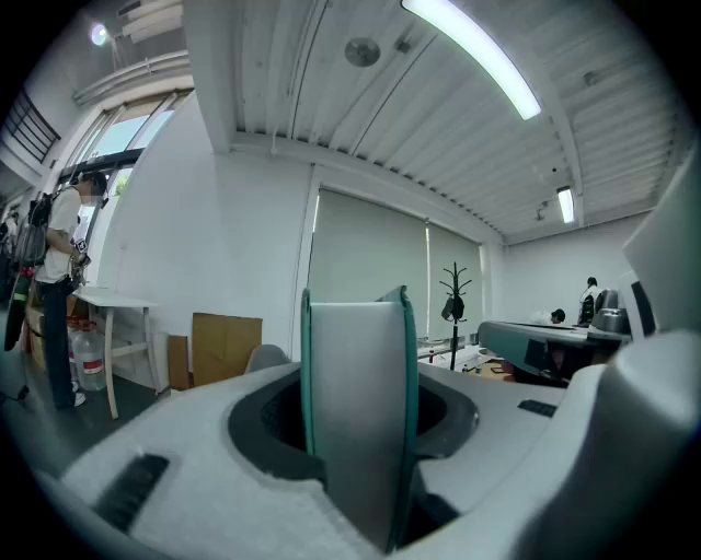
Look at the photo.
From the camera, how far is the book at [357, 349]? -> The camera is 8 cm from the book at [357, 349].
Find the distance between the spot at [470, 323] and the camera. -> It's roughly 271 cm from the lens.
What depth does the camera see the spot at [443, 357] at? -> Its depth is about 227 cm.
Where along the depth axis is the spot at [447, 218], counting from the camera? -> It's 252 cm away.
